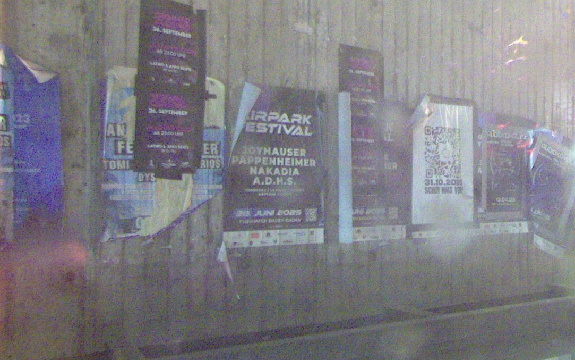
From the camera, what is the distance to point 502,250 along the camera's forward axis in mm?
3691

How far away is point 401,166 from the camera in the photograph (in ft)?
10.7

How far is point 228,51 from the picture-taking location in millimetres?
2755

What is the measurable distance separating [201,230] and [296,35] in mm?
1157

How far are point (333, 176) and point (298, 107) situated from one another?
432 mm

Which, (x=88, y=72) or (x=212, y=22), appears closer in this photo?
(x=88, y=72)

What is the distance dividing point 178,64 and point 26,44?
642mm

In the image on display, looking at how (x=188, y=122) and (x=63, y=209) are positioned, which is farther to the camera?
(x=188, y=122)

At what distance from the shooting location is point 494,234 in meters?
3.65

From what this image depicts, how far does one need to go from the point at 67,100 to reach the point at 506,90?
2917 millimetres

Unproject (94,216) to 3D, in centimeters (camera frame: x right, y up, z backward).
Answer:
(-86, -16, -245)

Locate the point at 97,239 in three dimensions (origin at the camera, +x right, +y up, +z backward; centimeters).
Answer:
(-85, -26, -246)

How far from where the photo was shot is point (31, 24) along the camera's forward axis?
2398 millimetres

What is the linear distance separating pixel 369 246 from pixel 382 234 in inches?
4.5

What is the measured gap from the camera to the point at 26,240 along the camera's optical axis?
7.77ft

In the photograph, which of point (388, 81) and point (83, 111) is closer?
point (83, 111)

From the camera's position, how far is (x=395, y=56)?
3.27 m

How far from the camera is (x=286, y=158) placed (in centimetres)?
292

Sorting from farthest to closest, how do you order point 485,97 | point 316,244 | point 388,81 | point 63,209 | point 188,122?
point 485,97
point 388,81
point 316,244
point 188,122
point 63,209

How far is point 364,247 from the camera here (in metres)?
3.12

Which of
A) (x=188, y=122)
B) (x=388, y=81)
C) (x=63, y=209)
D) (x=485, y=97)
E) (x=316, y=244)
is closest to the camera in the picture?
(x=63, y=209)

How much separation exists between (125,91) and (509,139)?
2676mm

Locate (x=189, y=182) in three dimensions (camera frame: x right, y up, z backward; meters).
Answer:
(-0.48, -0.01, -2.66)
